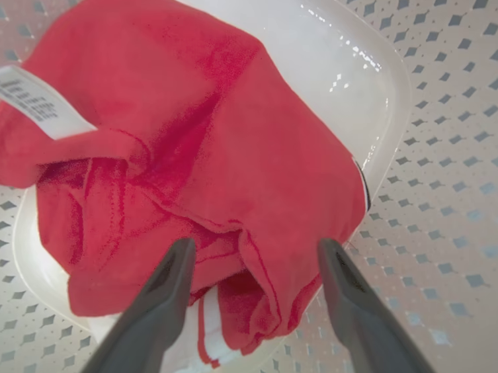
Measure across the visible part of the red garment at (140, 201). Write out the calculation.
Physical size ~ 14.1 cm
Edges: (62, 265), (286, 84)
Apparent size = sqrt((286 - 62)**2 + (265 - 84)**2) = 288 px
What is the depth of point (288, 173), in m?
0.15
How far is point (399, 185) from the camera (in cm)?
18.1
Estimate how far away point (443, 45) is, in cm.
16.4
